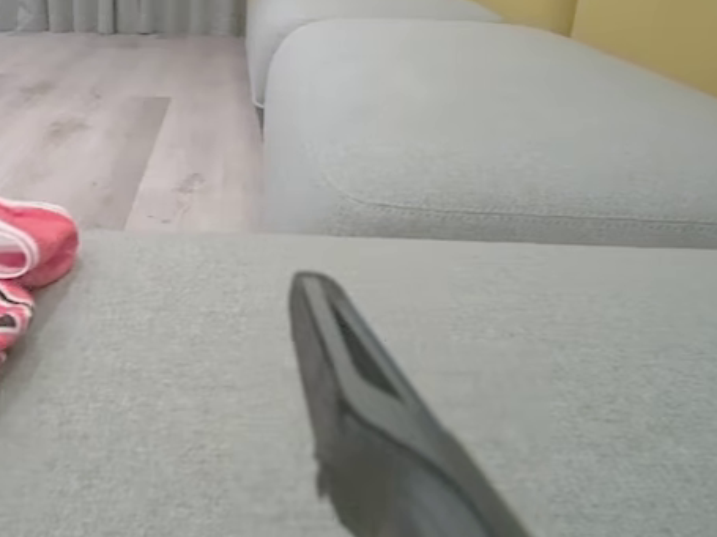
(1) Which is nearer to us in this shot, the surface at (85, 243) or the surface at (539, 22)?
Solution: surface at (85, 243)
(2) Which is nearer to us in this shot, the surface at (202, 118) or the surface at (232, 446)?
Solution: surface at (232, 446)
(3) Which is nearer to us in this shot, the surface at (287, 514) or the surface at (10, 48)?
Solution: surface at (287, 514)
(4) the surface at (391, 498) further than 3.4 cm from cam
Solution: Yes.
